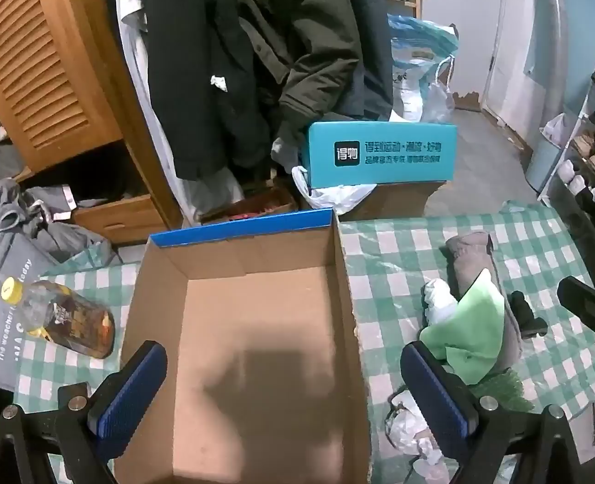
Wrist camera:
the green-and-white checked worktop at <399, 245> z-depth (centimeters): 41.2
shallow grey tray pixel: Shallow grey tray not visible.
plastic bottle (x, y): <68, 316>
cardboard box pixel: <238, 319>
